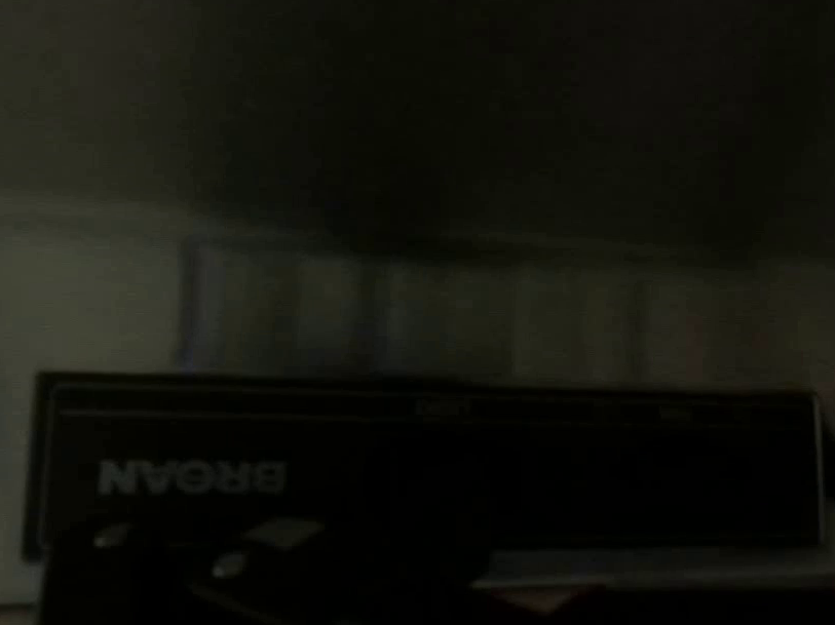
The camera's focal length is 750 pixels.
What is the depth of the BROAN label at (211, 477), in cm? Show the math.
Physical span ≈ 2.9 cm
Edge pixels: (99, 477), (286, 477)
Span in the image = 286 - 99 = 187 px
Distance from the camera = focal length × physical span / span in the image = 750 × 2.9 / 187 = 11.6 cm
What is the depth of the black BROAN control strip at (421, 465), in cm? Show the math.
Physical span ≈ 14.3 cm
Edge pixels: (31, 465), (820, 465)
Span in the image = 820 - 31 = 789 px
Distance from the camera = focal length × physical span / span in the image = 750 × 14.3 / 789 = 13.6 cm
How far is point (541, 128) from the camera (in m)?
0.115
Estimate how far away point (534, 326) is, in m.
0.142
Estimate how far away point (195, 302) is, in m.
0.128
